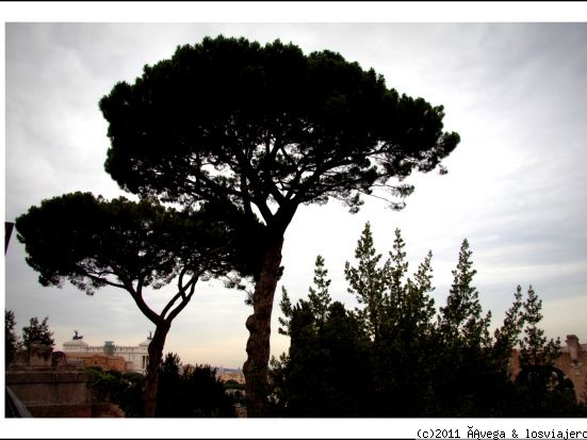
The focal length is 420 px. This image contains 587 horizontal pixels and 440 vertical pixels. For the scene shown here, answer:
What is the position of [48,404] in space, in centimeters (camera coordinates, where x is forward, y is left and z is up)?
(1001, 573, -431)

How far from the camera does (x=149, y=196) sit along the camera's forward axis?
10.8 meters

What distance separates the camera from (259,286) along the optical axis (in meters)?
8.81

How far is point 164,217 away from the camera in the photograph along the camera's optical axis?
1138cm

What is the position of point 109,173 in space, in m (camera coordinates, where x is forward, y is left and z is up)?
(10.15, 4.38, 1.12)

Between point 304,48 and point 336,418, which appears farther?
point 304,48

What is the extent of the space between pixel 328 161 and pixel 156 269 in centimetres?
613

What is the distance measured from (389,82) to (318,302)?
7070 mm

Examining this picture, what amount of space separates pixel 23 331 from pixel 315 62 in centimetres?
2832

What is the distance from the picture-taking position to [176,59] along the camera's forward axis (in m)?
8.30

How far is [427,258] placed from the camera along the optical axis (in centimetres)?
305

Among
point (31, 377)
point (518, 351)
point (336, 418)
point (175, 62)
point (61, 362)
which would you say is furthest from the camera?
point (61, 362)

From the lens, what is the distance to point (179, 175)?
32.3ft

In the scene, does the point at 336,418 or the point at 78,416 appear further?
the point at 78,416

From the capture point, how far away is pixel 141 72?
899 centimetres

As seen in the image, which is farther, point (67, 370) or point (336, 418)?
point (67, 370)

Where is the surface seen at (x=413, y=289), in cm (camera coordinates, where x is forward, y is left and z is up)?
(284, -82, -47)

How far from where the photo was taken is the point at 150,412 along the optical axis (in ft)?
33.0

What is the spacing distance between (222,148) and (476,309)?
743cm

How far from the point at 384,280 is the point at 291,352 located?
2.72ft

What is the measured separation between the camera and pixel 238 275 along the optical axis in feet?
42.7

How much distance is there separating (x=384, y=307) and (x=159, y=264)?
10342 mm

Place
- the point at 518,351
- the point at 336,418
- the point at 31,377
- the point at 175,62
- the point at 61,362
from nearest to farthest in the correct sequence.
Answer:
the point at 336,418, the point at 518,351, the point at 175,62, the point at 31,377, the point at 61,362
